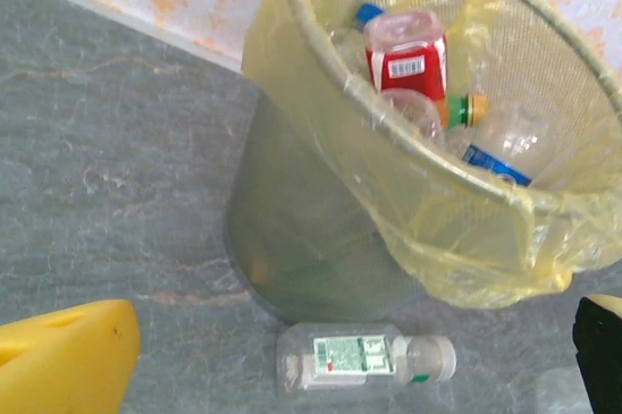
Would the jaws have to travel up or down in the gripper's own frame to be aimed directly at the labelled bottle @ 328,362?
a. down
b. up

a

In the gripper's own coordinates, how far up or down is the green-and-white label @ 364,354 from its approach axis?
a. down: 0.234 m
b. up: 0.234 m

a

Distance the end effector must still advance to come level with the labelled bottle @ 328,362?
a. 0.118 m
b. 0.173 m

b

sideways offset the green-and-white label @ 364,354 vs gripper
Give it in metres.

Right: 0.010 m.

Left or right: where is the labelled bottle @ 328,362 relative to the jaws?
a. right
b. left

b

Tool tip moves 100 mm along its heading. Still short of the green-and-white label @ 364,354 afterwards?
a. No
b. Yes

b

